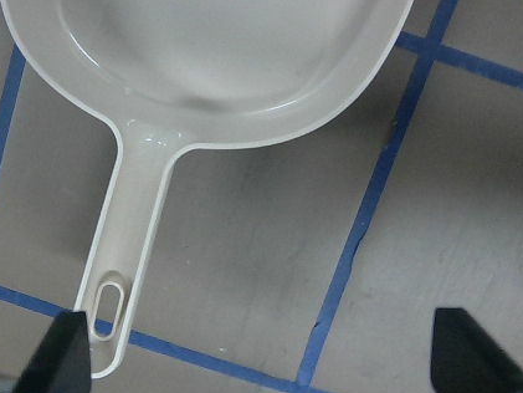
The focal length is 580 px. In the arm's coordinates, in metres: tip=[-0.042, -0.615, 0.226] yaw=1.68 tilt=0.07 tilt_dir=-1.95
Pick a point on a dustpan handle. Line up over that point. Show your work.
Dustpan handle: pixel (124, 236)
Spot straight below the gripper: (265, 177)
Error right in the picture ≈ -0.074 m
Error up in the picture ≈ -0.018 m
Picture right, in the arm's axes = (cos(yaw), sin(yaw)) = (cos(1.68), sin(1.68)) = (-0.109, 0.994)
Picture up, in the arm's axes = (-sin(yaw), cos(yaw)) = (-0.994, -0.109)
Move = error right · picture right + error up · picture up = -0.074 · (-0.109, 0.994) + (-0.018) · (-0.994, -0.109) = (0.026, -0.072) m
Goal = tip + move = (-0.042, -0.615) + (0.026, -0.072) = (-0.016, -0.687) m
Length of the move = √(0.026² + (-0.072)²) = 0.077 m
Lined up already (within 0.02 m)? 0.077 ≥ 0.02, so no
